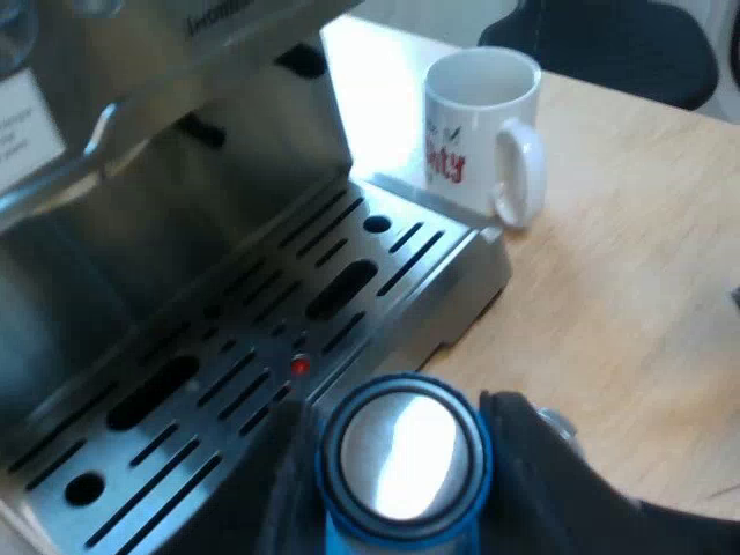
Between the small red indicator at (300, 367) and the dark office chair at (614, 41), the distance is 0.899 m.
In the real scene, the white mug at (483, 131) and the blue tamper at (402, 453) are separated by 0.397 m, point to point.
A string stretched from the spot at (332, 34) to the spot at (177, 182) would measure 0.444 m.
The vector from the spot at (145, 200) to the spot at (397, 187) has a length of 0.174 m.
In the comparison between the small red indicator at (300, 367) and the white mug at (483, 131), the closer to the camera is the small red indicator.
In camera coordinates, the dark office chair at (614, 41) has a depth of 1.062 m.
